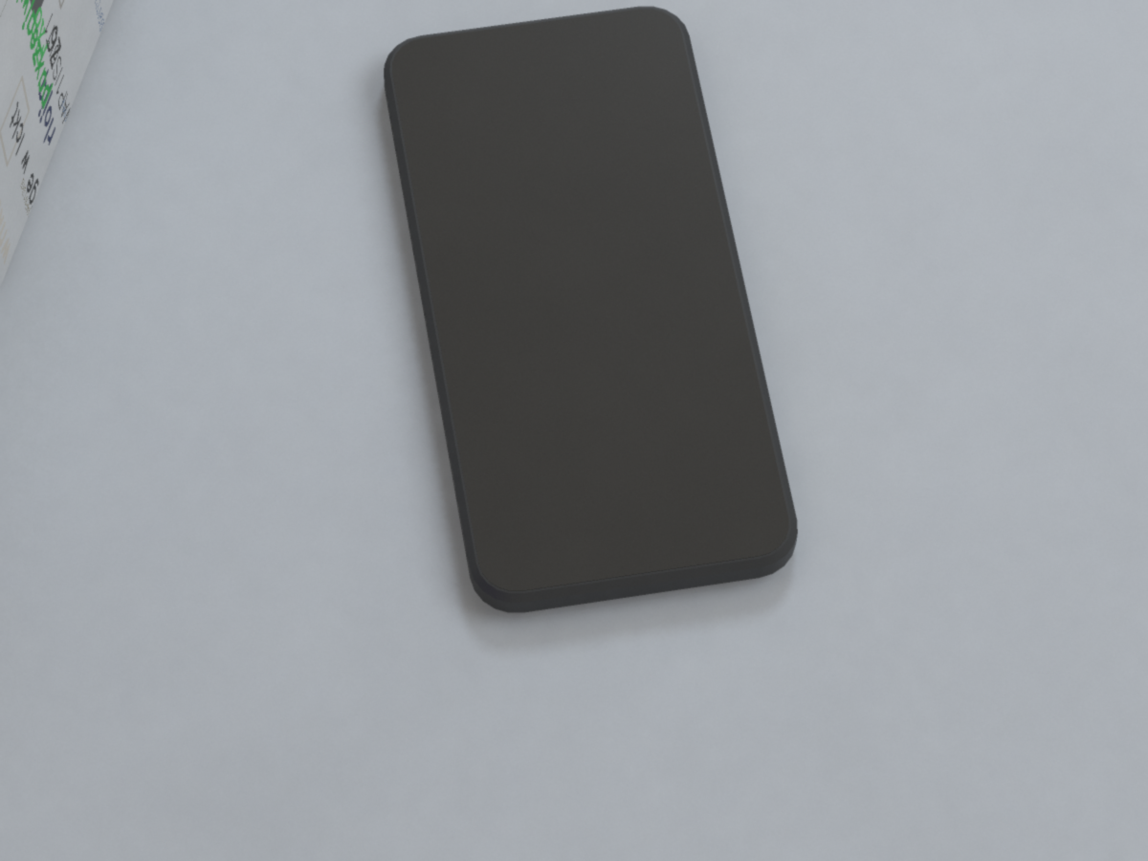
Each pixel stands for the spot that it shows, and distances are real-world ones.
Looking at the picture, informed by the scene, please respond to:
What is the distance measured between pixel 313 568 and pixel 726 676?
9.3 cm

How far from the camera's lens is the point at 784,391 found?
2.809 ft

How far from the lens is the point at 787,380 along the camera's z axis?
0.858 meters

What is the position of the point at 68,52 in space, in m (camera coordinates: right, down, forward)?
(-0.115, -0.086, 0.876)

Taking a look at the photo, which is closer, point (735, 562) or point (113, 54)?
point (735, 562)

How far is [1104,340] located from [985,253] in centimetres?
3.4

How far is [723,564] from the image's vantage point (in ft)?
2.711

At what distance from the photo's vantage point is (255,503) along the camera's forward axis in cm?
84.1

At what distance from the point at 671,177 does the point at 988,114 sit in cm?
7.8

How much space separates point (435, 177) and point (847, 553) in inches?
5.08

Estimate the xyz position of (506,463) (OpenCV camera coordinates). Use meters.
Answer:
(-0.015, 0.007, 0.837)

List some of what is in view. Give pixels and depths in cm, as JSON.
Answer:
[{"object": "phone", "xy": [585, 311], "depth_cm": 85.6}]

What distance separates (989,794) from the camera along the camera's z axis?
81.0 centimetres

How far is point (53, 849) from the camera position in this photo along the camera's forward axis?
802 mm

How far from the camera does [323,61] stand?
0.898 m

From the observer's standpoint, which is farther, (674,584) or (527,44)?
(527,44)

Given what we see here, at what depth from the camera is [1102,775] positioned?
81.2cm
